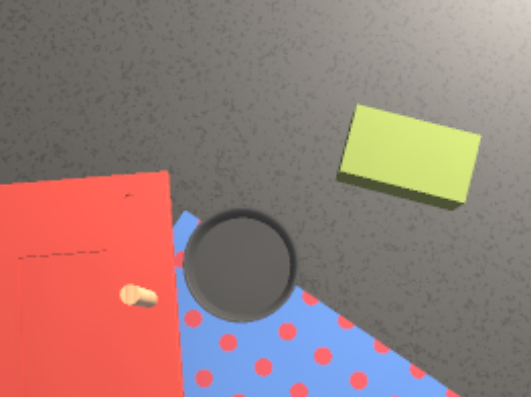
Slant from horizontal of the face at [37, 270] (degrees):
0 degrees
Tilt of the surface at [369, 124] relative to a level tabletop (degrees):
0 degrees
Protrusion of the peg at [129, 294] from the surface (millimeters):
52 millimeters
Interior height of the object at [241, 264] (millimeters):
11 millimeters
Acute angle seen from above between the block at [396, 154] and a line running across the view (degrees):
15 degrees
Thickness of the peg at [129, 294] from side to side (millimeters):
8 millimeters
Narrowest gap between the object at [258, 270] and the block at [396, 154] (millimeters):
32 millimeters
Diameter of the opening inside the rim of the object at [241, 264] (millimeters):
49 millimeters
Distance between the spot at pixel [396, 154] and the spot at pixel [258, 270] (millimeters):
79 millimeters
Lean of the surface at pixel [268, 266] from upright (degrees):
90 degrees
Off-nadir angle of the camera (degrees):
9 degrees
